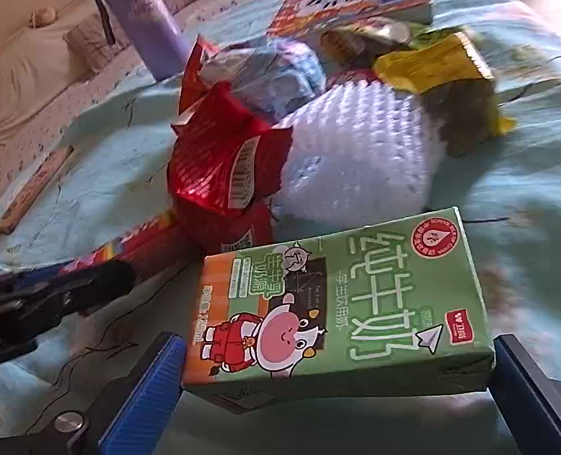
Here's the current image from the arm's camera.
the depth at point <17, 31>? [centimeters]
173.8 cm

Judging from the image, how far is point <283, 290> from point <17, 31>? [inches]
96.5 in

